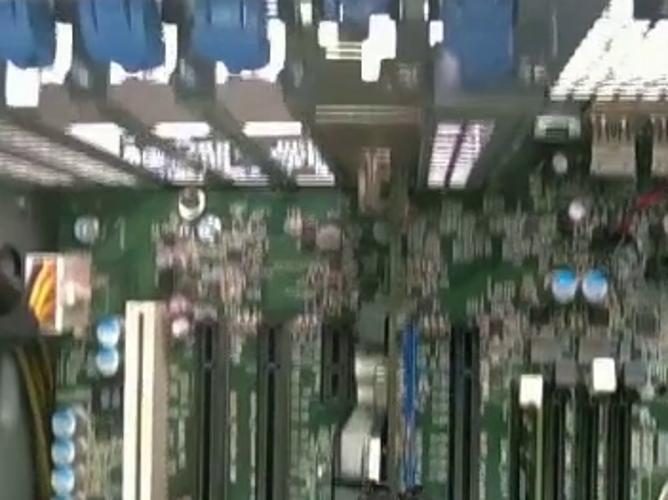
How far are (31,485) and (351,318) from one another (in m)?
0.120

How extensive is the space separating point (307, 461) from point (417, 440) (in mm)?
36

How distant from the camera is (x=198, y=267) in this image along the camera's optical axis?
24.9 cm

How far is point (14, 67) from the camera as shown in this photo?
5.55 inches

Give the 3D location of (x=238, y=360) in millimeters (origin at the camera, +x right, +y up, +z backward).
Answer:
(-31, -36, -245)

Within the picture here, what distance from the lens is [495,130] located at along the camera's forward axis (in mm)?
156

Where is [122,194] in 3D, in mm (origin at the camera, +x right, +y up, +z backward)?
(-70, 18, -253)

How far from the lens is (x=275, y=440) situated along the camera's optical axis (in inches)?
9.52

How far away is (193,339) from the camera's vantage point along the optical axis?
0.803 feet

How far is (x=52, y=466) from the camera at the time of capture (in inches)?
9.72

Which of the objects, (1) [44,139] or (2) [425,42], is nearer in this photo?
(2) [425,42]

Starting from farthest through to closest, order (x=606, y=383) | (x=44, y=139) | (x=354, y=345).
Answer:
(x=354, y=345), (x=606, y=383), (x=44, y=139)

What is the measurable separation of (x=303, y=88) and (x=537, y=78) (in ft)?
0.138

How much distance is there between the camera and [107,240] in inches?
9.93

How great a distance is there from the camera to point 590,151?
0.753 ft

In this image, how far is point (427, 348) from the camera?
239 mm

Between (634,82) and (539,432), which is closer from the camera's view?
(634,82)

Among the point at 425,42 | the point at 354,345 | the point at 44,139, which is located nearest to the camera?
the point at 425,42

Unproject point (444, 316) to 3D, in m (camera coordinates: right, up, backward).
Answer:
(0.036, -0.022, -0.240)

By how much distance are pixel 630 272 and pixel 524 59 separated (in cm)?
12.6

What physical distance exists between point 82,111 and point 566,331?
0.158 metres

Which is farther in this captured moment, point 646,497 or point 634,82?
point 646,497

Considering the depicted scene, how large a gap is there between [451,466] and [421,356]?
0.036m
